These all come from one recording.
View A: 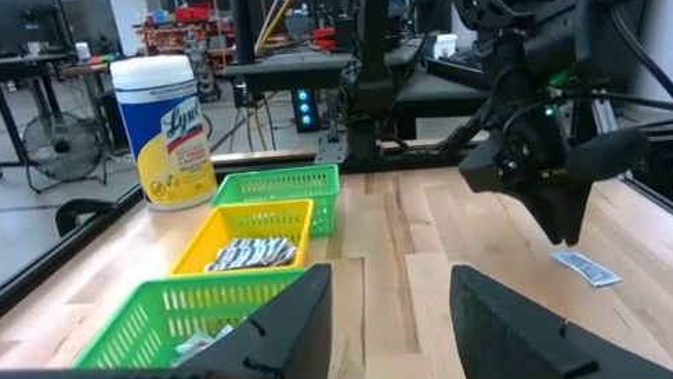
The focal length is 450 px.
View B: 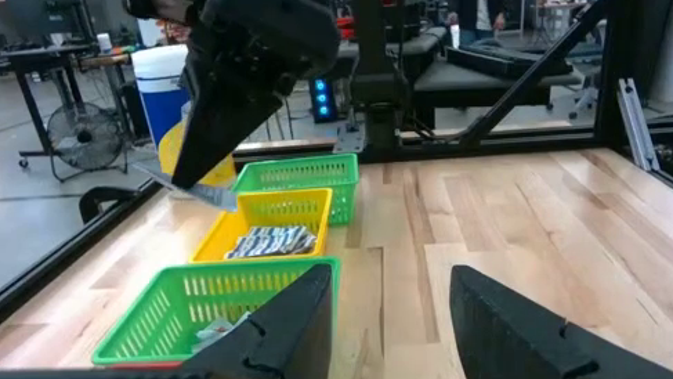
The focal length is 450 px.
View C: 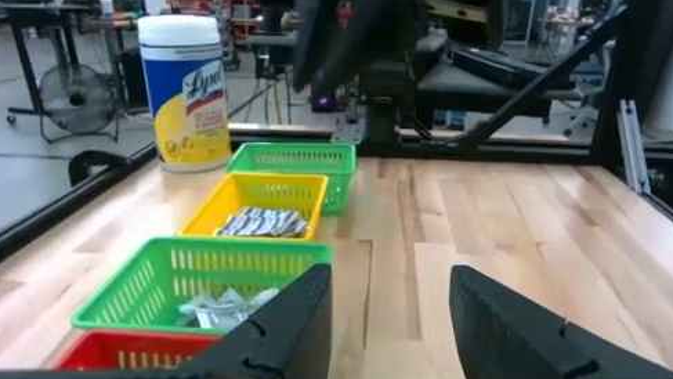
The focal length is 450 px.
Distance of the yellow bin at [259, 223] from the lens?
49.8 cm
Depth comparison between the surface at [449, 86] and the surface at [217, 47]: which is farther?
the surface at [449, 86]
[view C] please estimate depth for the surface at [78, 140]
342.7 cm
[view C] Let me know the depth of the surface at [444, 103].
108.0 cm
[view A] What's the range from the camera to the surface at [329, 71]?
108.9 cm
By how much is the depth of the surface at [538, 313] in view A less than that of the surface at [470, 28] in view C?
21.7 cm
